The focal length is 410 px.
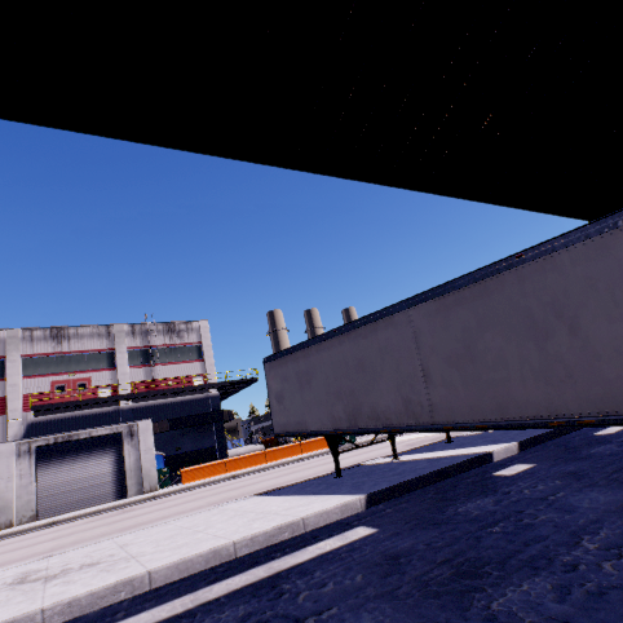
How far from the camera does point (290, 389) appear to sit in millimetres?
13620

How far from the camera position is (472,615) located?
407 centimetres

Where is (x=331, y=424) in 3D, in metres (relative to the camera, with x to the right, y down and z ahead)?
(0.57, 3.23, 11.65)

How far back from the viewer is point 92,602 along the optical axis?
536 centimetres

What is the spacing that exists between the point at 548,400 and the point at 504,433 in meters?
7.76

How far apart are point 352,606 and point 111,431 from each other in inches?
1103

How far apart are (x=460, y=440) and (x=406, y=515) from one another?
770 centimetres

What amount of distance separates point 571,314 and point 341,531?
17.7ft

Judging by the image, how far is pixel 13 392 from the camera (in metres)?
32.9

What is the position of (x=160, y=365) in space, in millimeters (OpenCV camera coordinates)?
(-14317, 5222, 39395)

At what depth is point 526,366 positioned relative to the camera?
22.3ft

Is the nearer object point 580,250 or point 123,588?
point 123,588

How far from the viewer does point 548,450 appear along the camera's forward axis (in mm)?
11298

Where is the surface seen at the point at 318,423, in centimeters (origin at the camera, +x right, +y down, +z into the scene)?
(22, 335, 1222)

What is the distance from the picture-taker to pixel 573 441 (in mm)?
11911

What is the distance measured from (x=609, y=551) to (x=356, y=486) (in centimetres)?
512

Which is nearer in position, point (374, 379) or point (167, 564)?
point (167, 564)

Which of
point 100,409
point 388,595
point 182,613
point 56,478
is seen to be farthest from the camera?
point 100,409

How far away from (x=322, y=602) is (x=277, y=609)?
0.56 meters

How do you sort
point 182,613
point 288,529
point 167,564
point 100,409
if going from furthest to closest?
point 100,409
point 288,529
point 167,564
point 182,613

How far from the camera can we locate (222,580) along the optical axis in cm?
624

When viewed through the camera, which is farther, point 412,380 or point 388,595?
point 412,380

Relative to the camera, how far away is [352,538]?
279 inches
